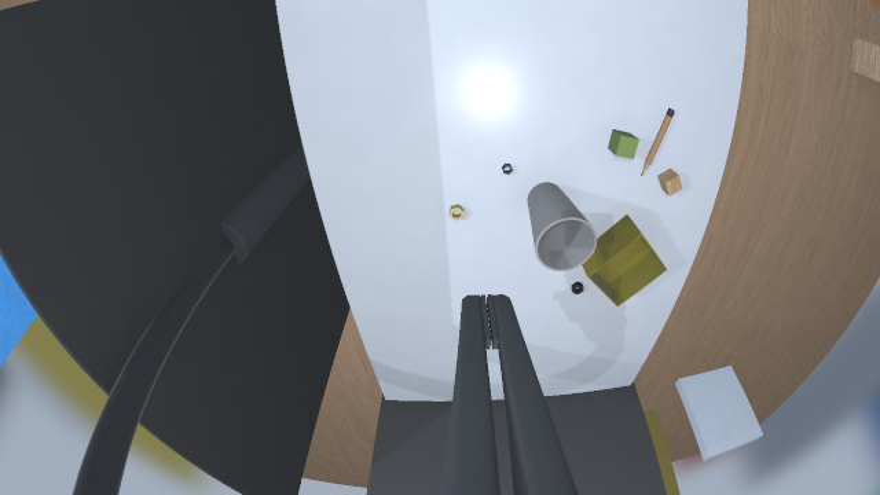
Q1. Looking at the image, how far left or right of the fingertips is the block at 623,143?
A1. Best guess: 0.215 m right.

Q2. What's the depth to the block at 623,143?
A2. Maybe 0.375 m.

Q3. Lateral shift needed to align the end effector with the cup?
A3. 0.144 m right to line up with the cup.

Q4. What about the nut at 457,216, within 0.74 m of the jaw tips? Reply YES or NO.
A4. YES

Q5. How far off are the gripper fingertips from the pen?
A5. About 0.427 m.

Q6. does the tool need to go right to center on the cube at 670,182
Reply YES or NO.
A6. YES

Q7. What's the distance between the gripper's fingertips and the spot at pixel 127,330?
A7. Approximately 0.429 m.

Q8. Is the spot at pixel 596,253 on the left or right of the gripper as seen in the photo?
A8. Pretty sure it's right.

